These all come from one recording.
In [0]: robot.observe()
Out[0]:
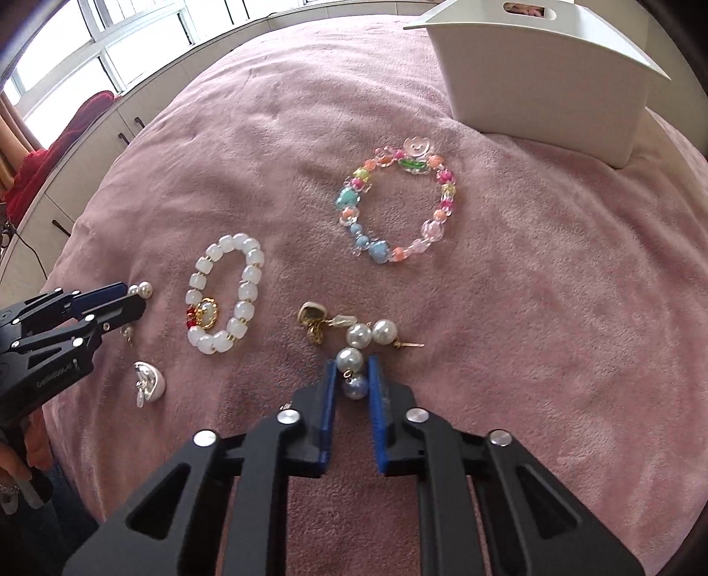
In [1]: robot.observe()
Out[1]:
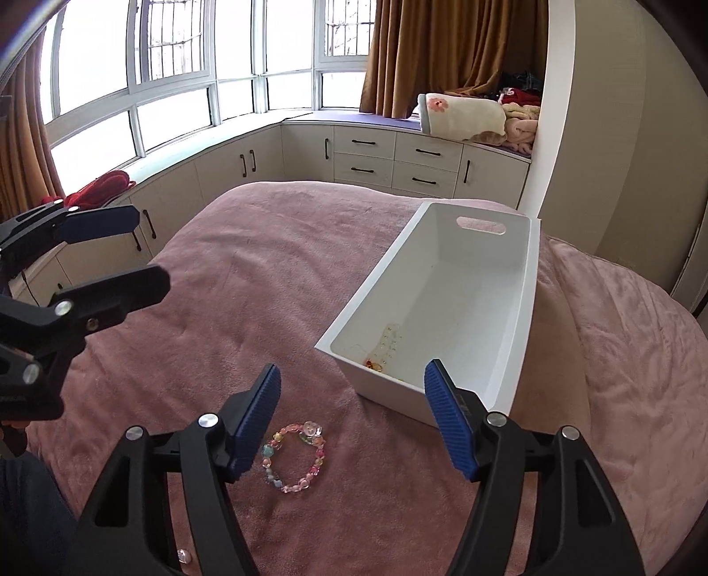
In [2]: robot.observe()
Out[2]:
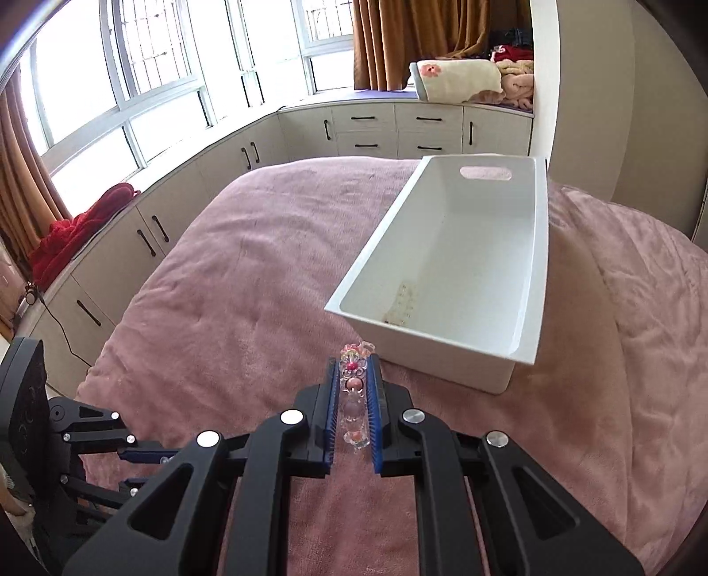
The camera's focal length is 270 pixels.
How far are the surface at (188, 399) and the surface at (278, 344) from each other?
14.4 cm
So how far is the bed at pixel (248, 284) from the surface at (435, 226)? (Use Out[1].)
31.2 cm
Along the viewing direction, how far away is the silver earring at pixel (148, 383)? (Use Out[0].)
11.9 cm
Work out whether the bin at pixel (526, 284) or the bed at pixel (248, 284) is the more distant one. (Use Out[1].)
the bed
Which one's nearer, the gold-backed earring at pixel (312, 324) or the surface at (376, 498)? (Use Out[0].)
the surface at (376, 498)
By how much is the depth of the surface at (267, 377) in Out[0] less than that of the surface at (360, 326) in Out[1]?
17.5 cm
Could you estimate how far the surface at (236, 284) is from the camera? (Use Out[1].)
41.0 cm
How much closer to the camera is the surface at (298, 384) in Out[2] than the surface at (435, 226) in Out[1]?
13.1 cm
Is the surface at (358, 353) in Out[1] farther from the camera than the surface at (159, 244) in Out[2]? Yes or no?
no
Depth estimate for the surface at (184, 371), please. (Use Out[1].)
30.1 cm
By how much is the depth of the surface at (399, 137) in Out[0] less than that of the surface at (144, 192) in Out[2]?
56.8 cm
